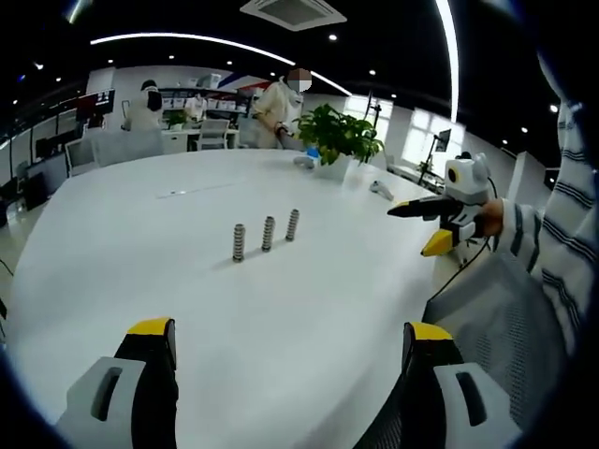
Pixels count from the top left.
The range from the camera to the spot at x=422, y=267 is 358 millimetres.
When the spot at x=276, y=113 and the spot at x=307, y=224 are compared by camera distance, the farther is the spot at x=276, y=113.
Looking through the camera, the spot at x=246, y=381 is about 140 millimetres away.
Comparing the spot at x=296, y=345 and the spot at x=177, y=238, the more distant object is the spot at x=177, y=238.
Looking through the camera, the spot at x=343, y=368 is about 166 millimetres away.
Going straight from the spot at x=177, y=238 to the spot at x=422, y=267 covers 487 millimetres.
